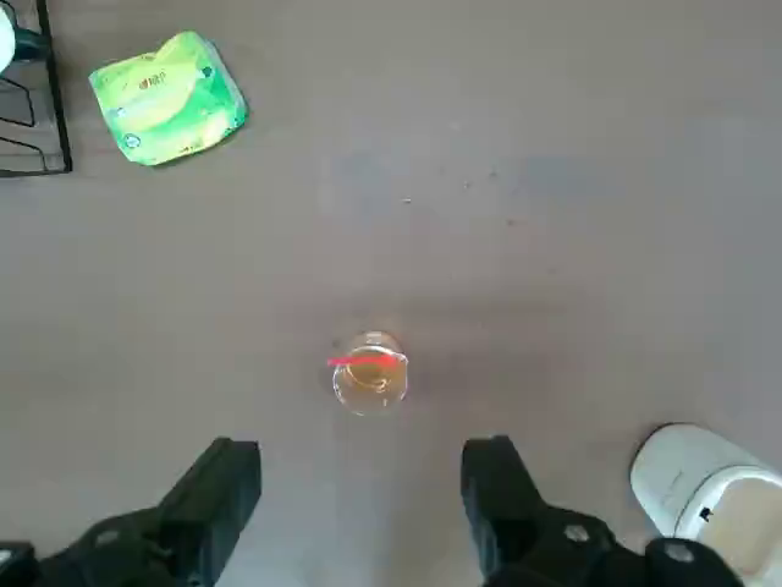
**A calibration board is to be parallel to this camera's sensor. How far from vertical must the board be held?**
approximately 81°

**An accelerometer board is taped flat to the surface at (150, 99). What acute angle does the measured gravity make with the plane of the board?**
approximately 77°

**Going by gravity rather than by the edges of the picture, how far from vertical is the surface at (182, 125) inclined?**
approximately 53°

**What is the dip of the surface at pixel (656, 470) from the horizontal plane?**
approximately 86°

